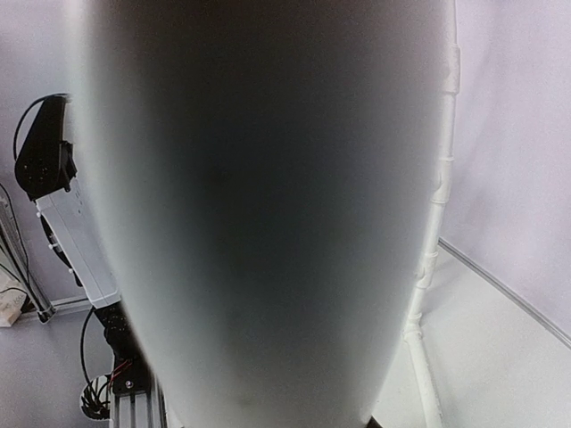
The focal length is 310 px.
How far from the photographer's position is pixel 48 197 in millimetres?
312

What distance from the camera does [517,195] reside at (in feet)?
1.681

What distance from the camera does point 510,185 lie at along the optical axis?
20.73 inches

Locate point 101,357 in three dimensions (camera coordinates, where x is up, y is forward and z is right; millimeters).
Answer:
(-281, 493, -351)

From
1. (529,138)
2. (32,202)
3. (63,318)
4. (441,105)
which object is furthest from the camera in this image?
(63,318)

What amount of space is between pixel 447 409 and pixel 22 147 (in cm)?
67.5

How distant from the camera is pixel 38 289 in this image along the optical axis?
22.21 inches

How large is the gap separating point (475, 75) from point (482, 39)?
0.084 meters

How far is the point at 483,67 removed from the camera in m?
0.510

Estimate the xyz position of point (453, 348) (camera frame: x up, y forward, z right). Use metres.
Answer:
(-0.238, 0.451, 0.310)

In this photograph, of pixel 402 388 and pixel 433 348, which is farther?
pixel 433 348

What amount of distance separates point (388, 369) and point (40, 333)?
29.42 inches

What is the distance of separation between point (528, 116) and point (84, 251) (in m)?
0.799

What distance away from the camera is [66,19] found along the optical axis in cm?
38.9

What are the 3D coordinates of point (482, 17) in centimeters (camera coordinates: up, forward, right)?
(41.7, 45.7, 42.9)

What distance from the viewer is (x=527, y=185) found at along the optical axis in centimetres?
48.3

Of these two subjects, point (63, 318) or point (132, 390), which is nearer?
point (132, 390)

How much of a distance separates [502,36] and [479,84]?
12.7cm

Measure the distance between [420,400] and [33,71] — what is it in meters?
0.873

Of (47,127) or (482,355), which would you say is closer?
(47,127)

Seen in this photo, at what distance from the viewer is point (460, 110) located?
0.611 m

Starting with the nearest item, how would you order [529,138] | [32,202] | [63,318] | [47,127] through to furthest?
[47,127] < [529,138] < [32,202] < [63,318]

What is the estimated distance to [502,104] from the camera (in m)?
0.493
